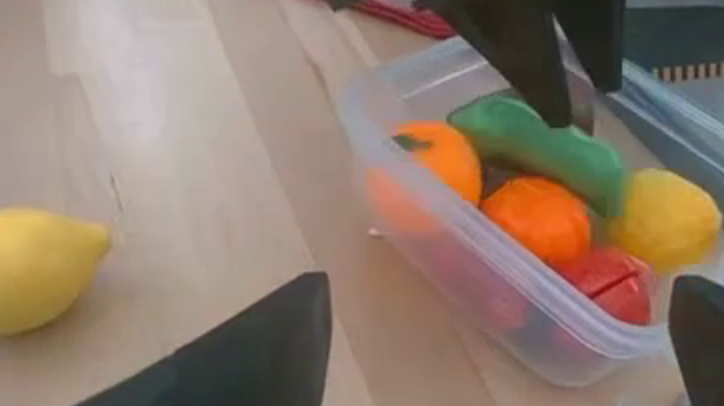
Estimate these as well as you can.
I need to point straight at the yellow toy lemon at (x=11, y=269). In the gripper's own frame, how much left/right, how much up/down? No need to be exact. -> Left 152 millimetres / down 42 millimetres
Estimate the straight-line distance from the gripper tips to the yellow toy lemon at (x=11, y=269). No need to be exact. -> Approx. 187 millimetres
